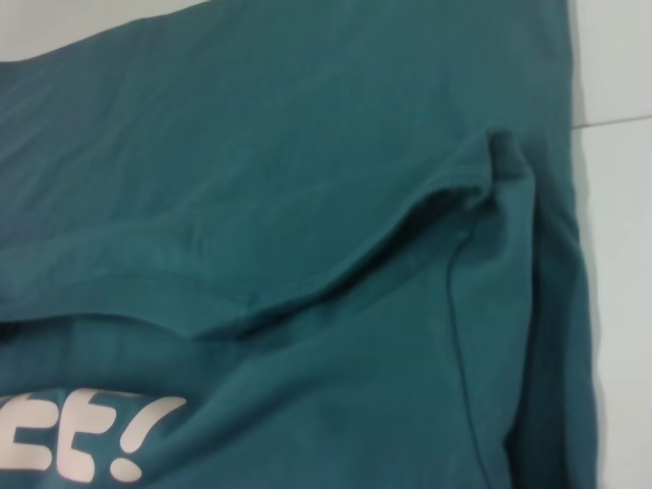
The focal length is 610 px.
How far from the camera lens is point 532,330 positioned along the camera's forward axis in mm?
254

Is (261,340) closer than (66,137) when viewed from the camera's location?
Yes

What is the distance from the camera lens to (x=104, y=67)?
52.7cm

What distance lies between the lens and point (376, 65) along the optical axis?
38.8 cm

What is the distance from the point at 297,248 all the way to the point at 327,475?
0.12 metres

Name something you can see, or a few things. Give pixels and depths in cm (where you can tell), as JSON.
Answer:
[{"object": "lettering", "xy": [90, 417]}, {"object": "shirt", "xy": [307, 153], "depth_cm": 36.8}]

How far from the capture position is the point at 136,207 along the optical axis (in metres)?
0.40

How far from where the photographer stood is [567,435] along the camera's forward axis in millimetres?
228

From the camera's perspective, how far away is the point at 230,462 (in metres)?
0.27

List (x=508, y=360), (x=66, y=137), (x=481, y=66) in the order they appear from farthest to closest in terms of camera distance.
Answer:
(x=66, y=137)
(x=481, y=66)
(x=508, y=360)

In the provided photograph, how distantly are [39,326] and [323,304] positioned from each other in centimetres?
18.8

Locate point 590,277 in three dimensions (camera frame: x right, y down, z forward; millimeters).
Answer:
(108, 13, 259)

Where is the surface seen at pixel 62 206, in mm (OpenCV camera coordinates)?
(-188, -29, 436)

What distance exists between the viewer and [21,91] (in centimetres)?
56.3

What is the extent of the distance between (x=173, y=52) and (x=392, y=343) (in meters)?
0.34

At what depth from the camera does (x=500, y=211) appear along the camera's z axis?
0.28 metres

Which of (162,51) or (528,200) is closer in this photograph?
(528,200)

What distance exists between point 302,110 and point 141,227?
125mm
